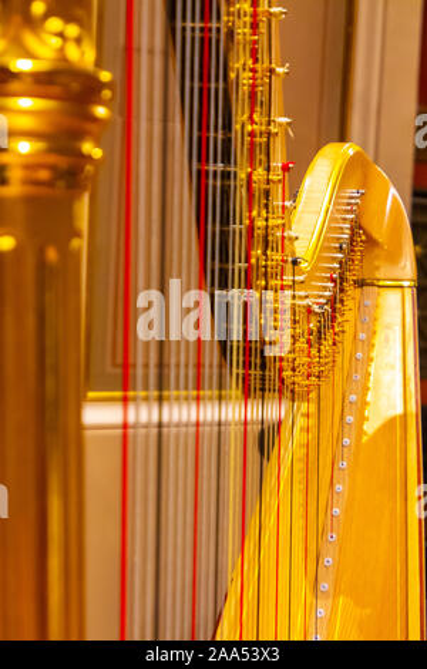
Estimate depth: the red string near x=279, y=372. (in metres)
1.33

